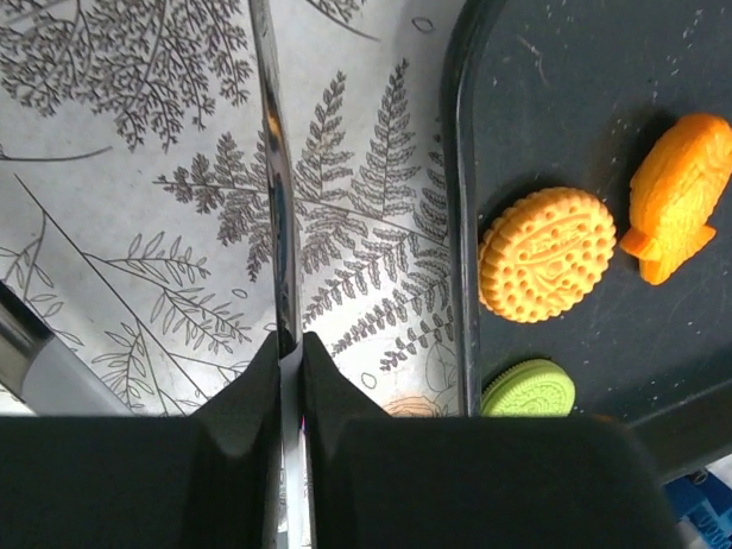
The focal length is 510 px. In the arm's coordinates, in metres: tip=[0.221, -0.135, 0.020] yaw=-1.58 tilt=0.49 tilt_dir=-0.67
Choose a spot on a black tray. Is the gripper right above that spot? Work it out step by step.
Black tray: pixel (587, 58)
Where the gripper would land: (288, 321)
Gap right in the image ≈ 0.092 m
Gap up in the image ≈ 0.072 m
Image right, in the arm's axes = (cos(yaw), sin(yaw)) = (cos(-1.58), sin(-1.58)) = (-0.009, -1.000)
Image up, in the arm's axes = (-sin(yaw), cos(yaw)) = (1.000, -0.009)
Move = gap right * image right + gap up * image up = 0.092 * (-0.009, -1.000) + 0.072 * (1.000, -0.009) = (0.071, -0.093) m
Goal = tip + move = (0.221, -0.135) + (0.071, -0.093) = (0.292, -0.228) m
Length of the move = sqrt(0.071^2 + (-0.093)^2) = 0.117 m
Lined up (within 0.02 m)? 0.117 >= 0.02, so no
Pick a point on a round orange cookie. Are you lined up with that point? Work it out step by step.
Round orange cookie: pixel (546, 252)
Where the gripper would land: (288, 321)
Gap right in the image ≈ 0.083 m
Gap up in the image ≈ 0.016 m
Image right, in the arm's axes = (cos(yaw), sin(yaw)) = (cos(-1.58), sin(-1.58)) = (-0.009, -1.000)
Image up, in the arm's axes = (-sin(yaw), cos(yaw)) = (1.000, -0.009)
Move = gap right * image right + gap up * image up = 0.083 * (-0.009, -1.000) + 0.016 * (1.000, -0.009) = (0.015, -0.083) m
Goal = tip + move = (0.221, -0.135) + (0.015, -0.083) = (0.236, -0.218) m
Length of the move = sqrt(0.015^2 + (-0.083)^2) = 0.084 m
Lined up (within 0.02 m)? 0.084 >= 0.02, so no
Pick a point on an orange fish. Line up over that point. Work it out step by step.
Orange fish: pixel (682, 175)
Where the gripper would land: (288, 321)
Gap right in the image ≈ 0.123 m
Gap up in the image ≈ 0.039 m
Image right, in the arm's axes = (cos(yaw), sin(yaw)) = (cos(-1.58), sin(-1.58)) = (-0.009, -1.000)
Image up, in the arm's axes = (-sin(yaw), cos(yaw)) = (1.000, -0.009)
Move = gap right * image right + gap up * image up = 0.123 * (-0.009, -1.000) + 0.039 * (1.000, -0.009) = (0.038, -0.123) m
Goal = tip + move = (0.221, -0.135) + (0.038, -0.123) = (0.259, -0.258) m
Length of the move = sqrt(0.038^2 + (-0.123)^2) = 0.129 m
Lined up before the move (within 0.02 m)? 0.129 >= 0.02, so no
